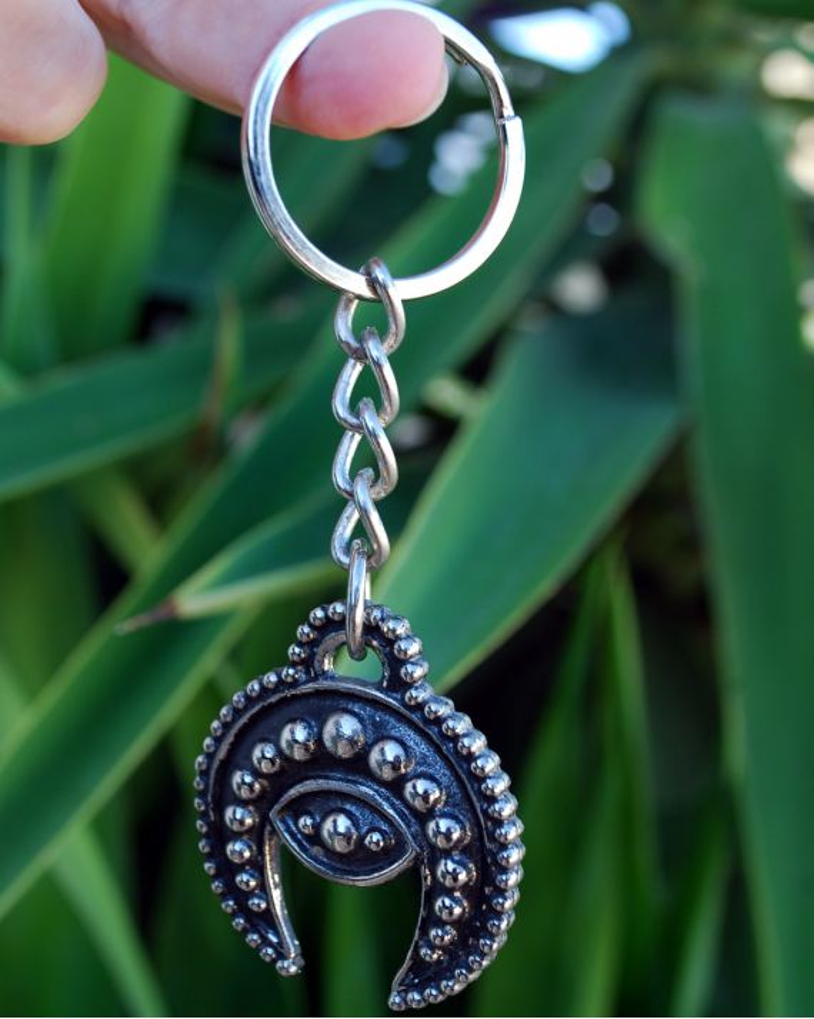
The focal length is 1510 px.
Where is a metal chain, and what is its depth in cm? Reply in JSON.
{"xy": [377, 441], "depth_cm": 14.0}
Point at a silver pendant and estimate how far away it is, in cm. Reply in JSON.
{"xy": [362, 804], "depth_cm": 14.7}
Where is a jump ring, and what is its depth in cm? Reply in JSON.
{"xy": [356, 601], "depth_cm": 14.3}
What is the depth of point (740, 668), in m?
0.18
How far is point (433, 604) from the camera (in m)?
0.17
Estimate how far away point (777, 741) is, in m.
0.18
